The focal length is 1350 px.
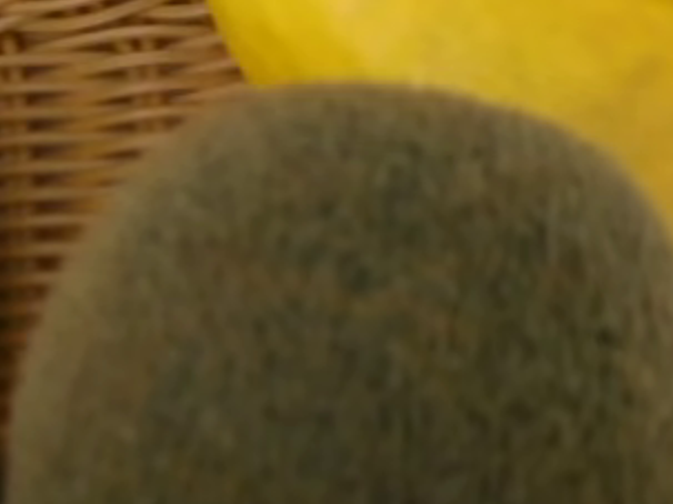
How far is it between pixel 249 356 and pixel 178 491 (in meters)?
0.01

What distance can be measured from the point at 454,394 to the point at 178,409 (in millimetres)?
21

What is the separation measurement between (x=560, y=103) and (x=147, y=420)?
3.45 inches

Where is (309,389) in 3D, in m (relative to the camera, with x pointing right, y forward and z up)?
(-0.002, 0.103, -0.010)

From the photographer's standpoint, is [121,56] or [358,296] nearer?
[358,296]

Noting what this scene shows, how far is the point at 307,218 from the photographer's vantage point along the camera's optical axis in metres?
0.11

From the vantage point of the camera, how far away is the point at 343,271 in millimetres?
106

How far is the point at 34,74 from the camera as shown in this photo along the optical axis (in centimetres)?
24.6

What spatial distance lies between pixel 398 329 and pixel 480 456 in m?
0.01

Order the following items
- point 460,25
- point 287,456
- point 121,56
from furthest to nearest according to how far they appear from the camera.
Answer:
point 121,56
point 460,25
point 287,456

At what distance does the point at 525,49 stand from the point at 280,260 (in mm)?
79

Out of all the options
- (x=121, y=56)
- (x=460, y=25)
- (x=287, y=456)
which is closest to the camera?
(x=287, y=456)

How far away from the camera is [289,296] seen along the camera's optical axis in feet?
0.34

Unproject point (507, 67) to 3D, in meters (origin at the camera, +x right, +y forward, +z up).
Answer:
(0.022, 0.175, 0.024)

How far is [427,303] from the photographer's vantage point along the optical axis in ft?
0.35

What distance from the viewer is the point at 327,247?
0.11 metres

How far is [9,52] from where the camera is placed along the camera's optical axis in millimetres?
245

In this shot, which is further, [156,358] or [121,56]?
[121,56]

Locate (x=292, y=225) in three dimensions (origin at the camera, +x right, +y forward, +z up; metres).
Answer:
(-0.004, 0.107, 0.002)

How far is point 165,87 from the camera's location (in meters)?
0.24

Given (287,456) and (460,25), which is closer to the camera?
(287,456)

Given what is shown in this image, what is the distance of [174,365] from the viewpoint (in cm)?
10.5
